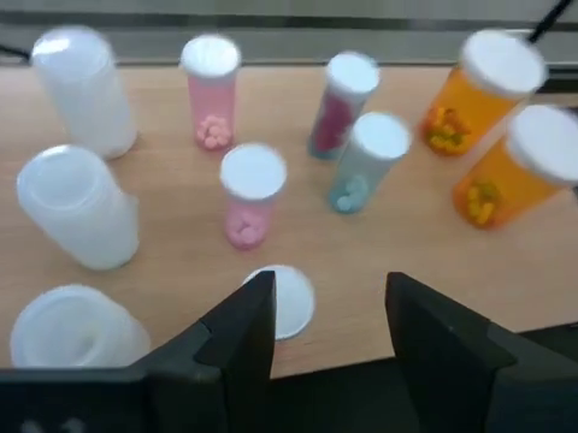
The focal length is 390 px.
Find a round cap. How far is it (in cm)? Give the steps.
Location: (252, 176)
Endpoints: (220, 171), (285, 171)
Apparent size = 285 - 220 = 65 px
Physical size ~ 2.6 cm
Depth = focal length * physical size / apparent size = 390 * 2.6 / 65 = 15.6 cm
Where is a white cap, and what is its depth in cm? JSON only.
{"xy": [554, 146], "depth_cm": 18.5}
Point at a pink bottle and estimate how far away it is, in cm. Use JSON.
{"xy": [210, 53], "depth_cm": 17.9}
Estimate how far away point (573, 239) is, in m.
0.245
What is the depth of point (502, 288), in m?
0.222
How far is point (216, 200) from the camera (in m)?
0.216
